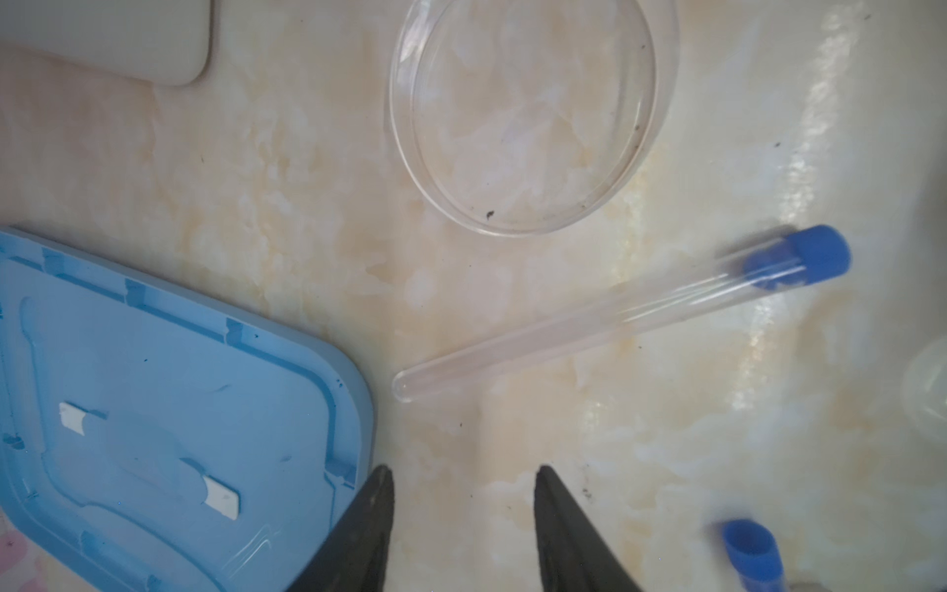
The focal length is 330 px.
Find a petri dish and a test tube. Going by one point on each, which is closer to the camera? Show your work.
Petri dish: pixel (530, 97), depth: about 12.1 cm
Test tube: pixel (804, 257), depth: about 9.9 cm
Compare the depths: 9.9 < 12.1
Closer: test tube
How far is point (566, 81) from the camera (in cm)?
11.6
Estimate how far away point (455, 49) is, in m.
0.125
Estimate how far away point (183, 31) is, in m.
0.142
